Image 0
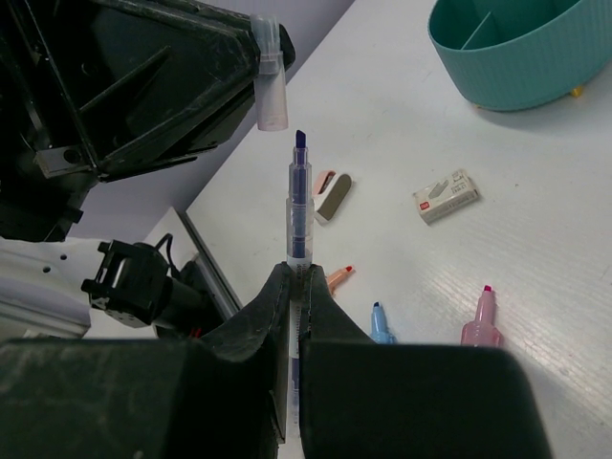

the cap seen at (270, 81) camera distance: 4 in.
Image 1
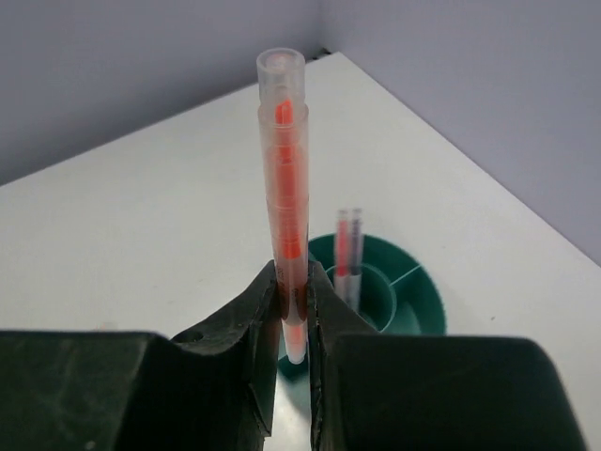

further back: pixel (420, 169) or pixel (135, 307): Pixel (420, 169).
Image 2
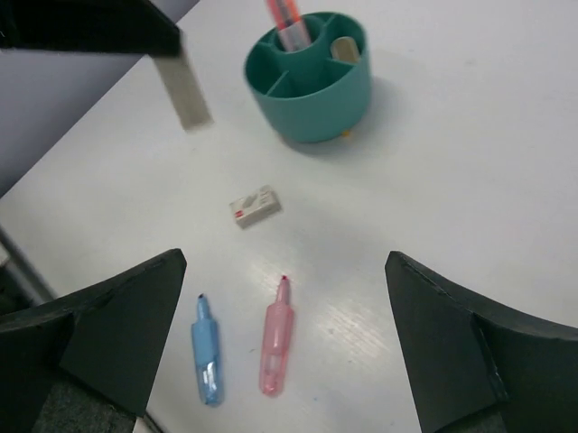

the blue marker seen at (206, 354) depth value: 14 in.
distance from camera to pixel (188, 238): 18 in.
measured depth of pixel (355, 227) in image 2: 15 in.
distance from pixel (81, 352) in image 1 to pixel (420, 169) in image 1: 20 in.
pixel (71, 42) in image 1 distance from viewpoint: 19 in.
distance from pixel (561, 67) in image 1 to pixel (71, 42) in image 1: 23 in.
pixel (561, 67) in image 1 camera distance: 14 in.
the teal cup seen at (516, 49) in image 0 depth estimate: 11 in.
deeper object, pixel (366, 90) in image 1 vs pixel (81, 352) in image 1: Pixel (366, 90) in image 1.
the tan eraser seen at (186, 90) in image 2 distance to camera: 9 in.
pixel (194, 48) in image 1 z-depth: 22 in.
